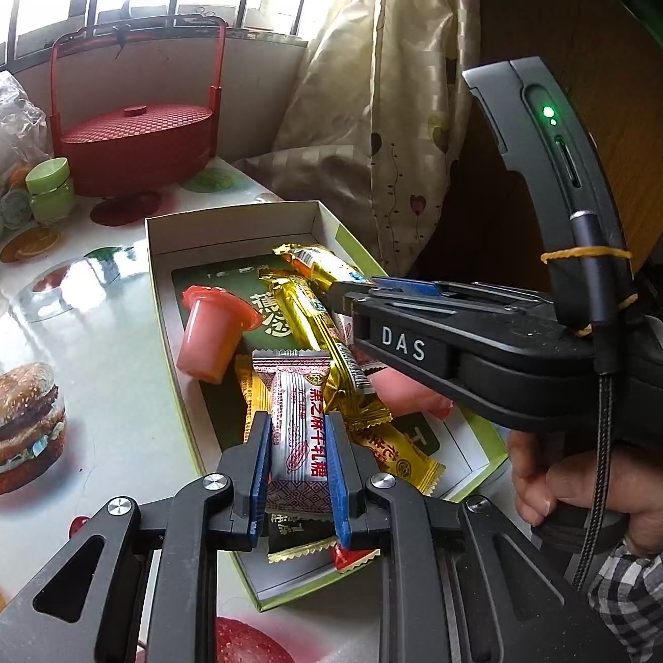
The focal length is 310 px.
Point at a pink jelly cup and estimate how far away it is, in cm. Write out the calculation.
Pixel: (210, 337)
Edge pixels: (186, 374), (230, 293)
Apparent size = sqrt((230 - 186)^2 + (374 - 293)^2) = 92 px
True size: about 4.8 cm
Distance from the camera = focal length * true size / apparent size = 310 * 4.8 / 92 = 16.2 cm
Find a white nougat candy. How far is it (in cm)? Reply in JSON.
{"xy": [297, 434], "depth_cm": 11.1}
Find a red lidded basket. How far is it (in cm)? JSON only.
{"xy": [139, 138], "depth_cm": 25.2}
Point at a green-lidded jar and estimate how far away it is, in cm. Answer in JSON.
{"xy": [50, 189], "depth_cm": 21.7}
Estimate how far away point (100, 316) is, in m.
0.188
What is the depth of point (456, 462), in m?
0.164
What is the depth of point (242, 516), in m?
0.071
